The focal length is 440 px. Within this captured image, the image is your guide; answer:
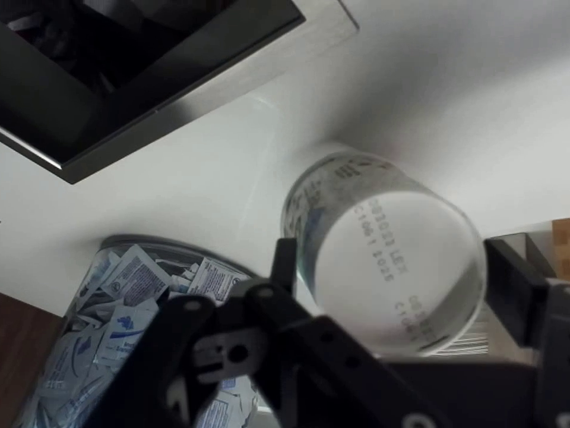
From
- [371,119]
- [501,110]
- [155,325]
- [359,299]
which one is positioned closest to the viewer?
[155,325]

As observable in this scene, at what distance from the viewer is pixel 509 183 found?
0.245 metres

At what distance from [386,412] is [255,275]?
0.392 m

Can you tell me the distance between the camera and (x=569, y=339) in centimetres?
9.0

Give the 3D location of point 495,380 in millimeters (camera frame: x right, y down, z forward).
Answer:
(44, 34, 88)

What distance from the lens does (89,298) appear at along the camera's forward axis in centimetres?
42.3

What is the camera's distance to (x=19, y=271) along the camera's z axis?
0.673 meters

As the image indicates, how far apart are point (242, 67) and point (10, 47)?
0.772 ft

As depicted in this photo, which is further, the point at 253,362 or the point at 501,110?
the point at 501,110

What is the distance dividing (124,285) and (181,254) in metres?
0.059

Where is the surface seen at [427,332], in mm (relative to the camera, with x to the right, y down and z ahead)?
(47, 40, 143)

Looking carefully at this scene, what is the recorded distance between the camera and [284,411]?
0.105 m

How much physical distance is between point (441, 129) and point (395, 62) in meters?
0.049

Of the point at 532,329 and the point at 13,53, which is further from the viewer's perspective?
the point at 13,53

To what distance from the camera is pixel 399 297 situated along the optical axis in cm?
14.0

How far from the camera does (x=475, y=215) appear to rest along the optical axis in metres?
0.279

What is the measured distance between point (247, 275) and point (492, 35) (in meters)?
0.325

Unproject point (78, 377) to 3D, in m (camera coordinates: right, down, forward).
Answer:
(-0.171, 0.135, 0.370)

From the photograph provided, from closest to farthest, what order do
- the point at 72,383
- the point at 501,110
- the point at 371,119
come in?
the point at 501,110, the point at 371,119, the point at 72,383

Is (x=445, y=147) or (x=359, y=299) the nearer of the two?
(x=359, y=299)

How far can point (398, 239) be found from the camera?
0.454 feet

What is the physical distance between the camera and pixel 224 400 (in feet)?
1.294

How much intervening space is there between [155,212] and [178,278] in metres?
0.067
